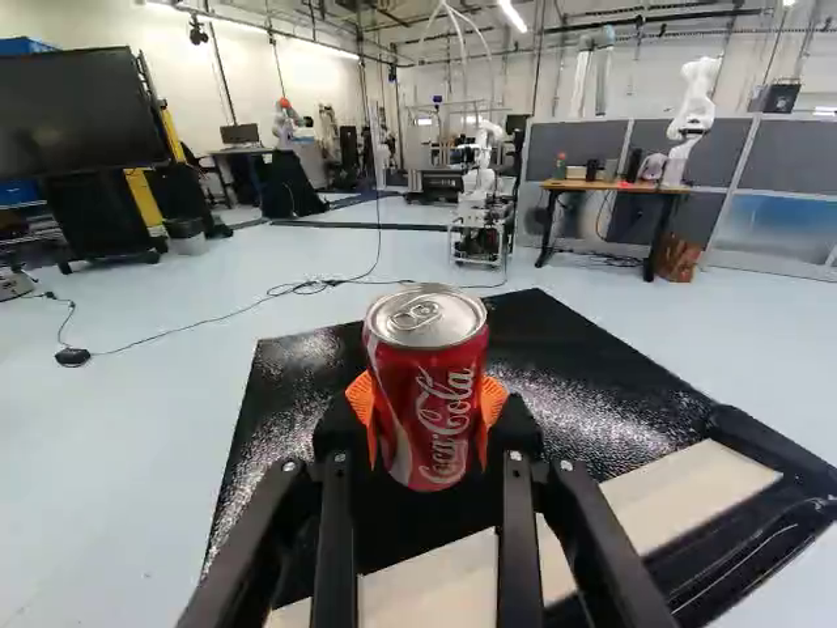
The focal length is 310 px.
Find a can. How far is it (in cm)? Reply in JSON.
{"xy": [425, 428], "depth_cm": 15.2}
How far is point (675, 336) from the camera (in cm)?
186.3
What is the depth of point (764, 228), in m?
2.54
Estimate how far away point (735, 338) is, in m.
1.83
